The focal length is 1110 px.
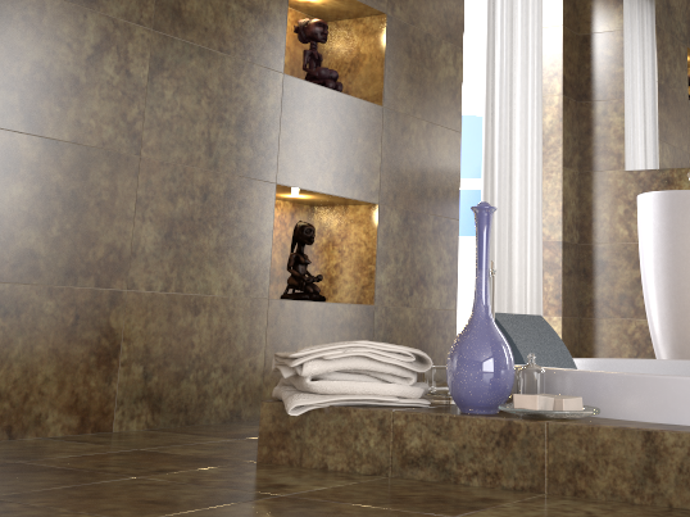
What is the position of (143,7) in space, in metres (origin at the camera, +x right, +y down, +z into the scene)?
(-0.56, -0.70, 3.07)

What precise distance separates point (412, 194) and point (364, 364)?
1930mm

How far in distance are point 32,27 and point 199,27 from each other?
60 cm

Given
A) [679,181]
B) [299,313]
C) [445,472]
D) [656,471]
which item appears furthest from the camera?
[679,181]

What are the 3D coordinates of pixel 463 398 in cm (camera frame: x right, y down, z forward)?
(23, 26, 221)

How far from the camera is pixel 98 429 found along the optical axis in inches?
118

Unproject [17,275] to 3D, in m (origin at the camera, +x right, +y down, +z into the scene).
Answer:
(-0.78, 0.03, 2.77)

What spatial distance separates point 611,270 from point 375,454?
3347 millimetres

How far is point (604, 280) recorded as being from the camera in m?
5.41

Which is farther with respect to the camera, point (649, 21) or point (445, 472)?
point (649, 21)

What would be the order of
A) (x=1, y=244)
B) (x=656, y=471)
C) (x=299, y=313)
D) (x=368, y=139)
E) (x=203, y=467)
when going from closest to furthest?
(x=656, y=471) < (x=203, y=467) < (x=1, y=244) < (x=299, y=313) < (x=368, y=139)

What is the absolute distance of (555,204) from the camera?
536cm

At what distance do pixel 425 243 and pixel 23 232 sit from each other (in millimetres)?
1858

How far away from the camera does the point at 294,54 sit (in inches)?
161

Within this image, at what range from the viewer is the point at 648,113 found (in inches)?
209

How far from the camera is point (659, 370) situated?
3.50 meters

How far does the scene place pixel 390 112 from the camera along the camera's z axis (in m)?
4.10

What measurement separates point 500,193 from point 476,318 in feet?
8.25

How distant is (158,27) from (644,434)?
1.82 meters

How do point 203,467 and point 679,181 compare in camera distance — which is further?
point 679,181

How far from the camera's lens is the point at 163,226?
316cm

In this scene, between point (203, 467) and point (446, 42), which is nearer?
point (203, 467)

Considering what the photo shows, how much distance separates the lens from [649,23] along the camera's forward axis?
210 inches
